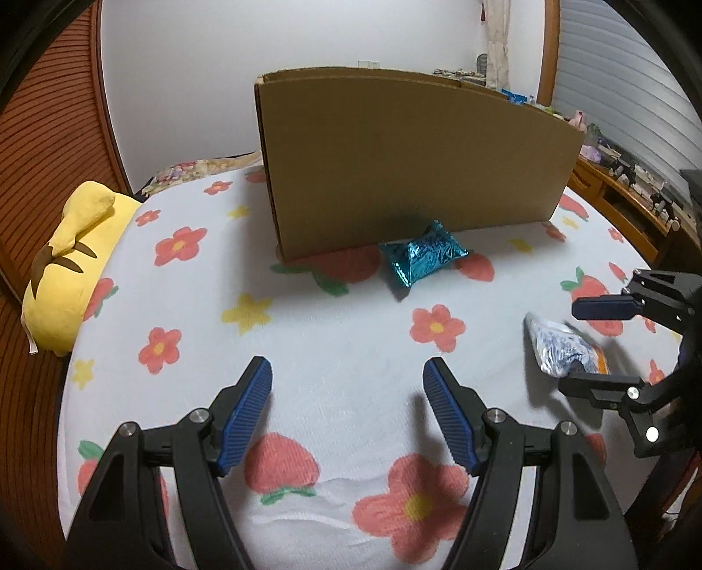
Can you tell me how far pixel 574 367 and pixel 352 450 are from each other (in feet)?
0.42

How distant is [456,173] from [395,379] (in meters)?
0.14

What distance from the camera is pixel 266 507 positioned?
0.09 metres

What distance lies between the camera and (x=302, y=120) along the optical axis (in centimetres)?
11.7

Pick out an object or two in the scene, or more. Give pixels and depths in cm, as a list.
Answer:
- pouch [556,351]: 12.1 cm
- box [416,162]: 15.5 cm

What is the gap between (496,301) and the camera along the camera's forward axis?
0.554 ft

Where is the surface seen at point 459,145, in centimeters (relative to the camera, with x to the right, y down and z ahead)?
(7.4, -9.6, 15.0)

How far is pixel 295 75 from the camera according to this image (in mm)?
255

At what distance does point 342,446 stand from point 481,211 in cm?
20.8

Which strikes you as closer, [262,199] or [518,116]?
[518,116]

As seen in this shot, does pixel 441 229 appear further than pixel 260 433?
Yes

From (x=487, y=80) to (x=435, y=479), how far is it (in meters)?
2.30

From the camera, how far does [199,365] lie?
13.3cm

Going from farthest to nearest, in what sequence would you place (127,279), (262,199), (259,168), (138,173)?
(138,173) > (259,168) > (262,199) > (127,279)

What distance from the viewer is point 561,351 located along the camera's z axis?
119 mm

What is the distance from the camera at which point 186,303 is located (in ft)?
0.53

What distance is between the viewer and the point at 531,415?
114 mm

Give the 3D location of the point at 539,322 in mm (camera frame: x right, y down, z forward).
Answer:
(129, 21, 149)
